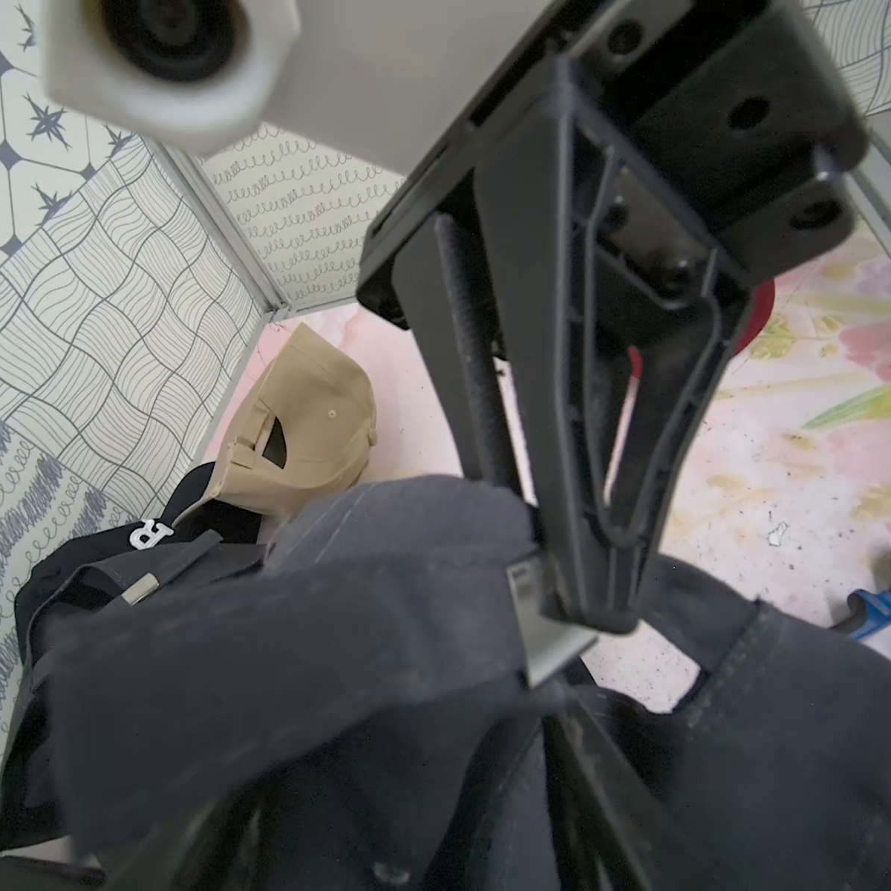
gripper pushed 72 cm where it points... still short of the tan cap seen at <312, 394>? Write 1 for yes and 0 for no.
0
Estimate how far the tan cap seen at <312, 394> sits to the left or right of the gripper tips.
Left by 10.5 cm
